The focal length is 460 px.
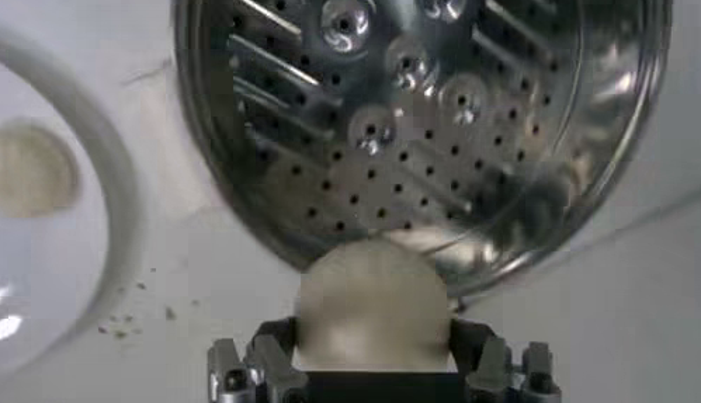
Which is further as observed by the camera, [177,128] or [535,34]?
[177,128]

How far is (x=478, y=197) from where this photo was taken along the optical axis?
35.3 centimetres

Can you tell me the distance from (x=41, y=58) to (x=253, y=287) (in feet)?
0.952

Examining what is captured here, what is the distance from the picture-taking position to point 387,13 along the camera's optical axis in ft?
1.017

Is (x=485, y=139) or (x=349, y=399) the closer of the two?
(x=349, y=399)

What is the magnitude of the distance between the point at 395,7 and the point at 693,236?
493 millimetres

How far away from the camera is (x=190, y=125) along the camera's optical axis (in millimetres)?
289

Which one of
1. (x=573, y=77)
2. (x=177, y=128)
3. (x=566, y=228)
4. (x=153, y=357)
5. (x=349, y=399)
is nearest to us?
(x=349, y=399)

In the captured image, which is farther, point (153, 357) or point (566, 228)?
point (153, 357)

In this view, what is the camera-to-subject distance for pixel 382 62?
0.318 metres

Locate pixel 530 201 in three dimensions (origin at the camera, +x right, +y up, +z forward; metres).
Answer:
(0.133, 0.000, 0.339)

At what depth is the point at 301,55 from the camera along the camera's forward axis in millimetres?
308

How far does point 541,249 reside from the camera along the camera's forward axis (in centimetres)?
30.4

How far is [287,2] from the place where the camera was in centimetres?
29.8

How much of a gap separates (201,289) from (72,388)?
7.12 inches

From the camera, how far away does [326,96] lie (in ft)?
1.041

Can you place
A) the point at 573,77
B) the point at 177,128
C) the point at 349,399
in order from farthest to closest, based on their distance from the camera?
the point at 177,128 → the point at 573,77 → the point at 349,399

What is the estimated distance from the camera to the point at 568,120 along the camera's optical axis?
0.340 metres

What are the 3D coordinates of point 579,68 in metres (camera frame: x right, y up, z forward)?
(0.164, 0.095, 0.331)

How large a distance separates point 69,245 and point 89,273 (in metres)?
0.034

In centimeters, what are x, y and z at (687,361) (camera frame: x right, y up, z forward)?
(38.4, -18.2, 51.1)

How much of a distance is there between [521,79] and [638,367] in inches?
14.86

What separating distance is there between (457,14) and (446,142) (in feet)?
0.284
